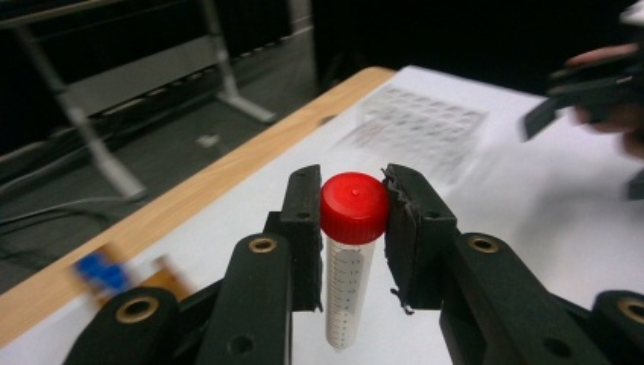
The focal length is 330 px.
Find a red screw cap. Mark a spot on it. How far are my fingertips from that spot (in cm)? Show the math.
Where the fingertips would meet: pixel (350, 204), depth ≈ 11.4 cm
Red screw cap: pixel (354, 203), depth ≈ 9.4 cm
Forward = object depth − fingertip depth = 9.4 − 11.4 = -2.0 cm
Right of the fingertips ≈ 0.0 cm
Down from the fingertips ≈ -0.2 cm
Distance = √(forward² + right² + down²) = √((-2.0)² + 0.0² + (-0.2)²) = 2.0 cm
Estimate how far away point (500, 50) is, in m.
1.015
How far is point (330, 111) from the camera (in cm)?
64.4
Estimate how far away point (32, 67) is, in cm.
162.0
